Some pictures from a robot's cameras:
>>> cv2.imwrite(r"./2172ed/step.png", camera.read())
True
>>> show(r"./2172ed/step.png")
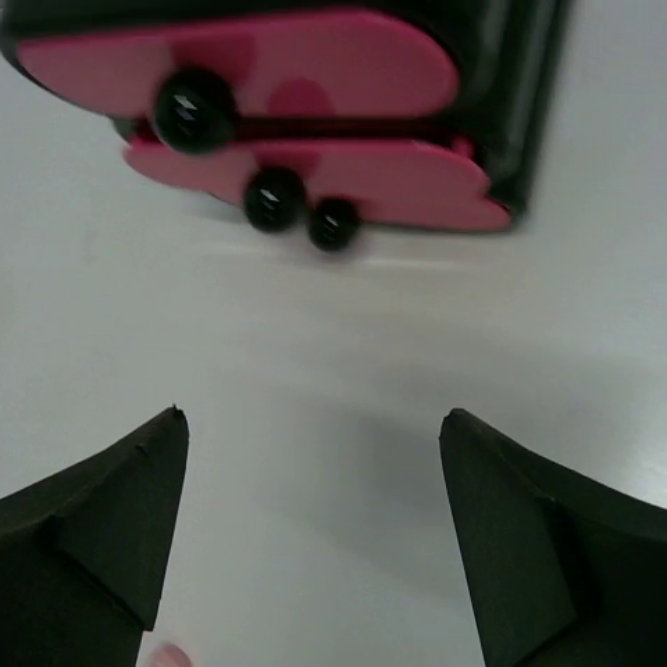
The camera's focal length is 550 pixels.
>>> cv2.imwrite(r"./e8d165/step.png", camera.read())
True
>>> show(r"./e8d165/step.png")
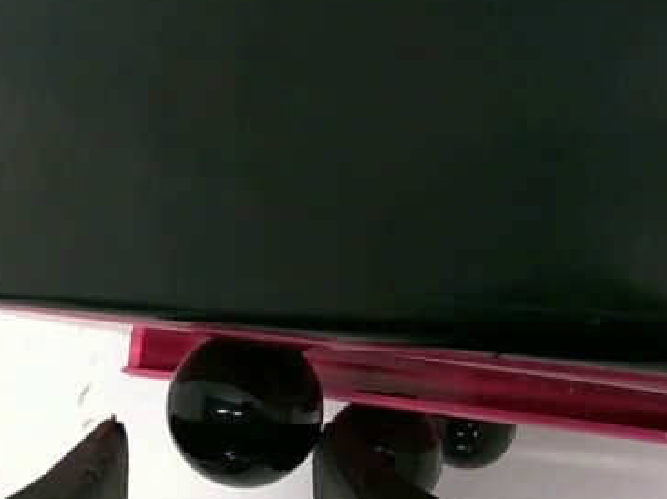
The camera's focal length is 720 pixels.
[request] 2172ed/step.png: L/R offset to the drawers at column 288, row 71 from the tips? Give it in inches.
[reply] left 0.3 in
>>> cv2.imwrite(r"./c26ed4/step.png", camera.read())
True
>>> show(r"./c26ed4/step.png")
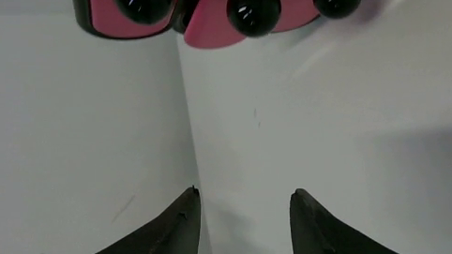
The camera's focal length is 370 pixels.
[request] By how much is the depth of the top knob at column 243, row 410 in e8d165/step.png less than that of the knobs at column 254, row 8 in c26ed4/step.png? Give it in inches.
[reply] 2.7 in
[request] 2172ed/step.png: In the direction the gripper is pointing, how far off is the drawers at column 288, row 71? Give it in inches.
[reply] 3.7 in
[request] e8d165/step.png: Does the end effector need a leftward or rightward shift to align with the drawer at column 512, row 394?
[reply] right
